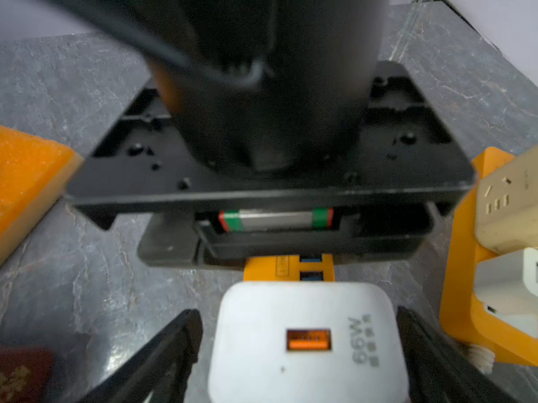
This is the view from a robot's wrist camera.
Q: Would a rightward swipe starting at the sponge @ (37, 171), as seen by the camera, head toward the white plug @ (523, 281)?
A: Yes
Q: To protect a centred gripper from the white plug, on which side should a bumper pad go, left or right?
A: Right
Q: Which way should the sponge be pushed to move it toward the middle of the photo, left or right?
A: Right
